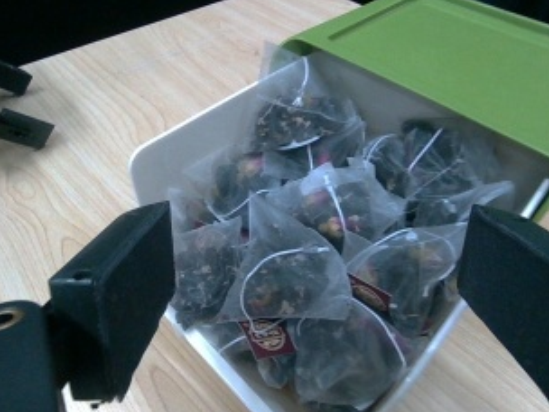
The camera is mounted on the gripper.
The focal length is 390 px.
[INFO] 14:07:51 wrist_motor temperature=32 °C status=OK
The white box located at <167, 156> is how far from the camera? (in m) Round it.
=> 0.18
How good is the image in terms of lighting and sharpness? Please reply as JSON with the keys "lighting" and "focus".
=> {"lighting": "adequate indoor light", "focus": "slightly soft"}
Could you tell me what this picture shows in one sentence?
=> A black gripper is held over a white box full of mesh tea bags with white strings, with a green lid beside it on a light wooden surface.
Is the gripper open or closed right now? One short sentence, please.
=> The gripper is open.
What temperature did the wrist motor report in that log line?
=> 32 °C
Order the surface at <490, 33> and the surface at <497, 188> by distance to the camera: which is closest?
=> surface at <497, 188>
